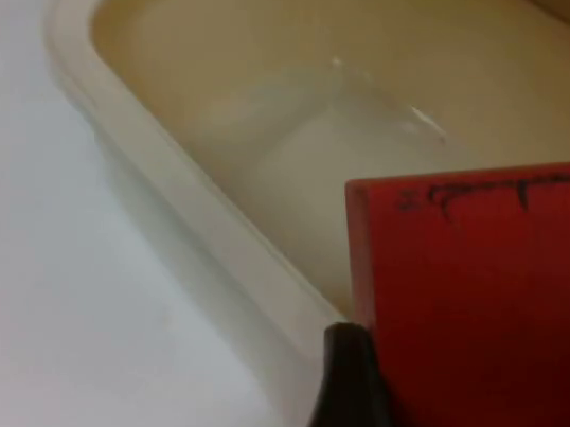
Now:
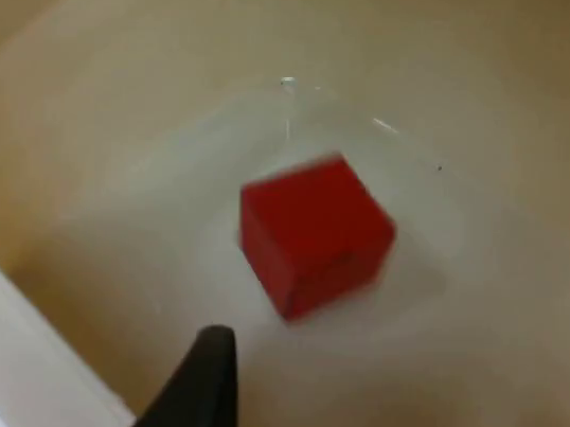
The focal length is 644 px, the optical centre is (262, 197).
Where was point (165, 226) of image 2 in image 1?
[234, 154]
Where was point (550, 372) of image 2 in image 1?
hidden
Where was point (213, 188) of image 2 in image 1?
[271, 133]
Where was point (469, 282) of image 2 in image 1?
hidden
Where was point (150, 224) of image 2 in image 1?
[223, 152]
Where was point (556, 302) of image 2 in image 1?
hidden
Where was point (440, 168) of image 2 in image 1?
[442, 141]
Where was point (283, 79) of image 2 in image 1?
[332, 63]
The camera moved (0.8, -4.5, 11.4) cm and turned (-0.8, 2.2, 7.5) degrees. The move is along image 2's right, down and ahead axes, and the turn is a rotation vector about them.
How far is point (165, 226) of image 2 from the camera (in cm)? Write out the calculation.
Match in image 1: (234, 154)
Lens distortion: small
Without the rotation = (234, 154) rotated by (0.8, -2.2, -7.5) degrees = (203, 151)
Shift in y = 151 - 226 = -75 px
Pixels from centre = 151 - 197 = -46 px
Depth = (focal length × move down - pixels from centre × move ahead) / shift = (644 × (-4.5) - (-46) × 11.4) / (-75) = (-2898 - (-524.4)) / (-75) = -2373.6 / (-75) = 31.6 cm
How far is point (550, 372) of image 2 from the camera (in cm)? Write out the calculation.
Match in image 1: hidden, so can't triangulate
Depth by eye ≈ 27.5 cm
